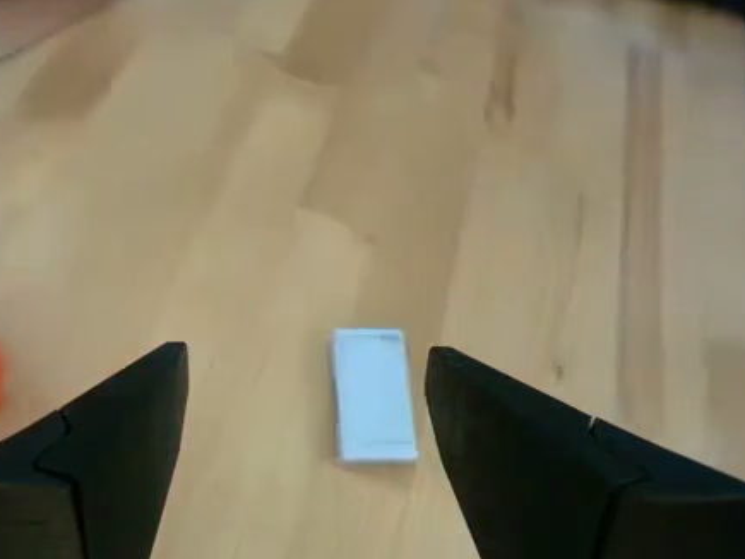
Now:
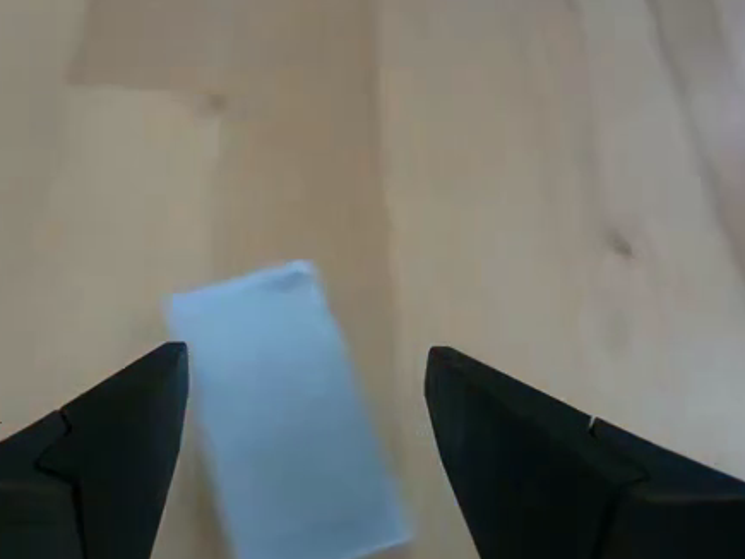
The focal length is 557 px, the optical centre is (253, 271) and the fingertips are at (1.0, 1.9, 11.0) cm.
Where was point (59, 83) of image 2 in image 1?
[291, 206]
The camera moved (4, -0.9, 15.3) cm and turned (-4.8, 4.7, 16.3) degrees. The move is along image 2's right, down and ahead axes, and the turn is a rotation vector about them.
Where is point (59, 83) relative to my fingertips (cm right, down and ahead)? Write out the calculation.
Match in image 1: (291, 206)
Lens distortion: small
Corrected for the turn = (291, 206) rotated by (4.8, -4.7, -16.3) degrees = (219, 157)
Shift in x = 219 − 59 = 160 px
Pixels from centre = 219 − 253 = -34 px
Depth = (focal length × move right − pixels from centre × move ahead) ÷ shift = (557 × 4 − (-34) × 15.3) ÷ 160 = (2228 − (-520.2)) ÷ 160 = 2748.2 ÷ 160 = 17.2 cm
Right of the camera = (x − centre x) × depth ÷ focal length = (59 − 253) × 17.2 ÷ 557 = -6.0 cm
Down from the camera = (y − centre y) × depth ÷ focal length = (83 − 271) × 17.2 ÷ 557 = -5.8 cm
From the fingertips = (right, down, depth) − fingertips = (-6.0, -5.8, 17.2) − (1.0, 1.9, 11.0) = (-7.0, -7.7, 6.2) cm
Between the fingers? no
